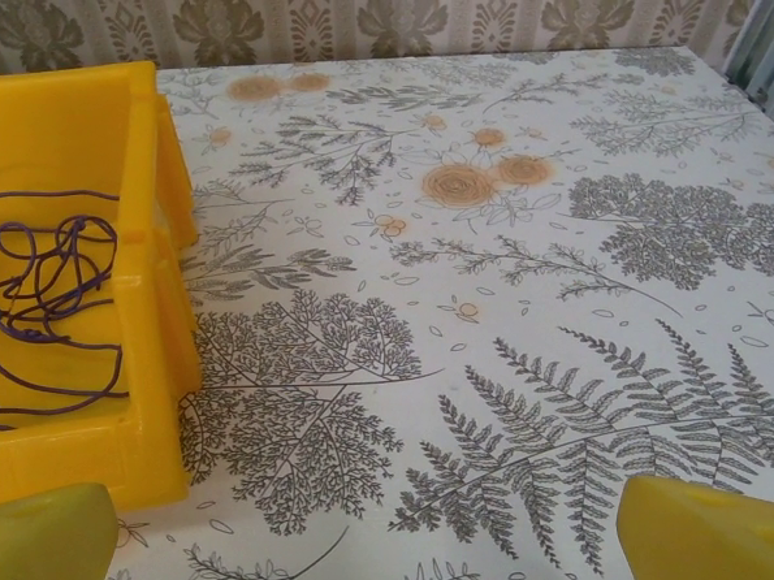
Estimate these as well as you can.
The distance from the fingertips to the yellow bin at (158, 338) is 7.9 centimetres.
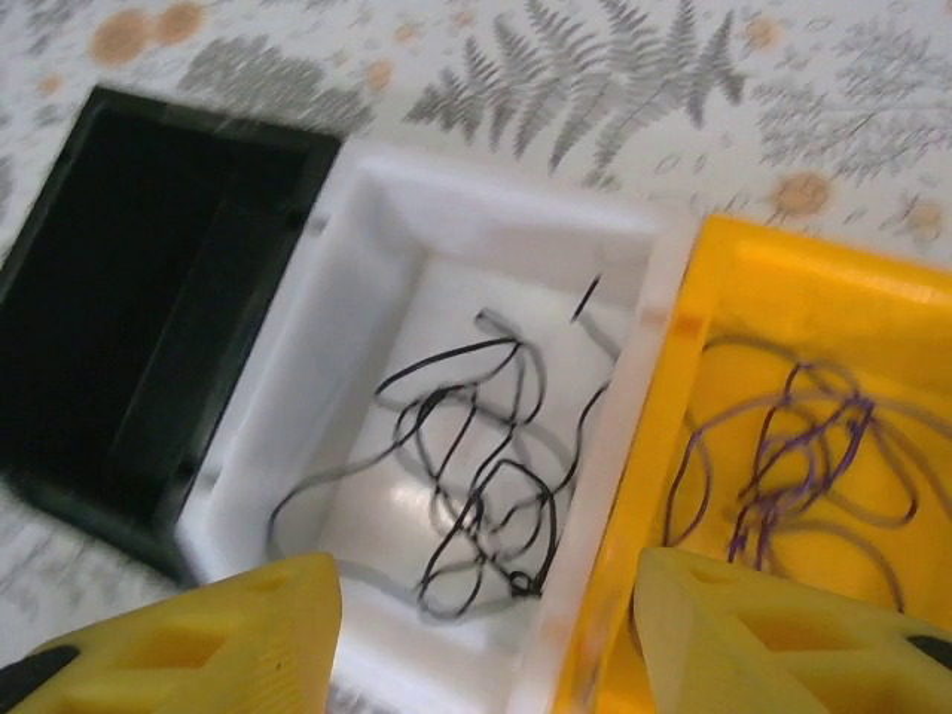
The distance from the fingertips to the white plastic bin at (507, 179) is 13.0 centimetres.
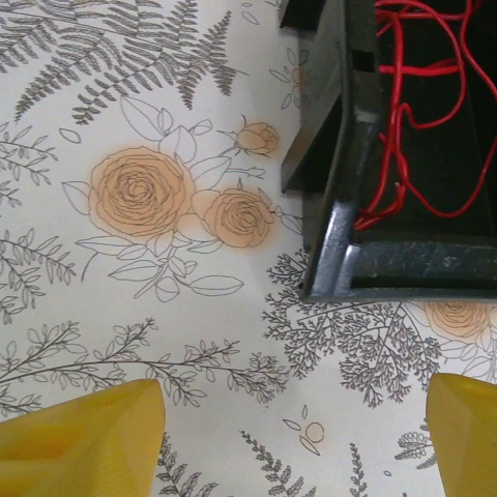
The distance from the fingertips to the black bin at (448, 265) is 8.1 centimetres.
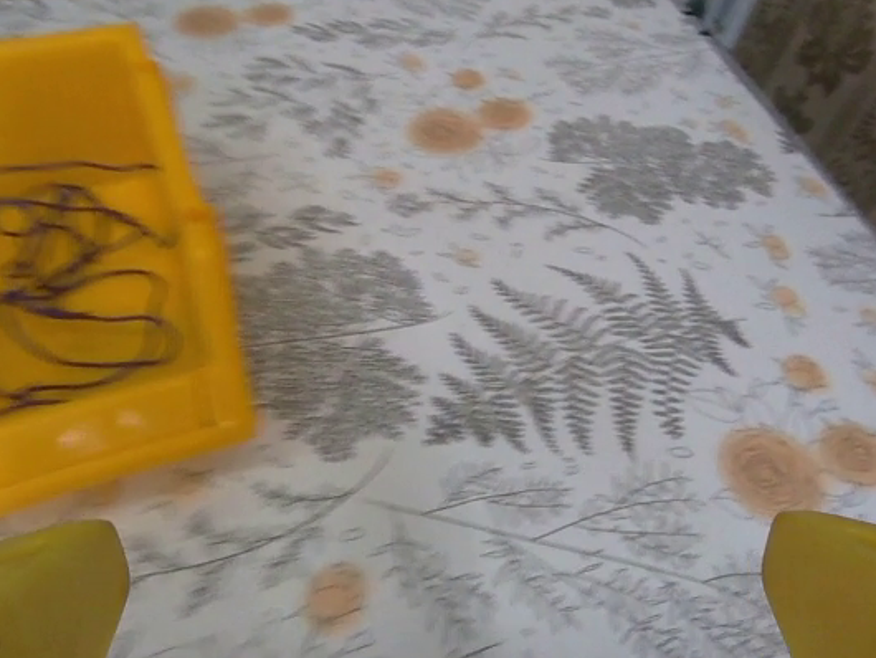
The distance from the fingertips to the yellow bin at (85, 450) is 15.3 centimetres.
